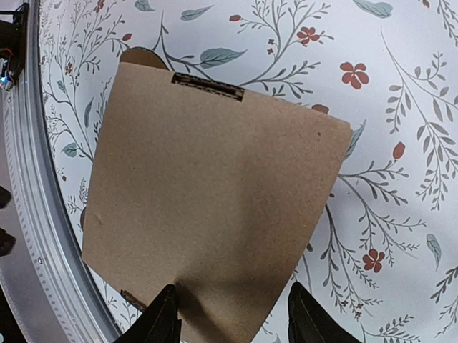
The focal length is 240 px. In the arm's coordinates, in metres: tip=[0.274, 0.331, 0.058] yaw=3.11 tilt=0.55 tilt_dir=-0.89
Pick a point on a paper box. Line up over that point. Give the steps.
Paper box: pixel (215, 173)
Going straight down, the gripper lands at: (232, 295)
Error right in the image ≈ -0.001 m
Error up in the image ≈ 0.052 m
Image right, in the arm's axes = (cos(yaw), sin(yaw)) = (cos(3.11), sin(3.11)) = (-1.000, 0.032)
Image up, in the arm's axes = (-sin(yaw), cos(yaw)) = (-0.032, -1.000)
Move = error right × image right + error up × image up = -0.001 × (-1.000, 0.032) + 0.052 × (-0.032, -1.000) = (-0.001, -0.052) m
Goal = tip + move = (0.274, 0.331) + (-0.001, -0.052) = (0.273, 0.279) m
Length of the move = √((-0.001)² + (-0.052)²) = 0.052 m
Lined up before the move (within 0.02 m)? 0.052 ≥ 0.02, so no
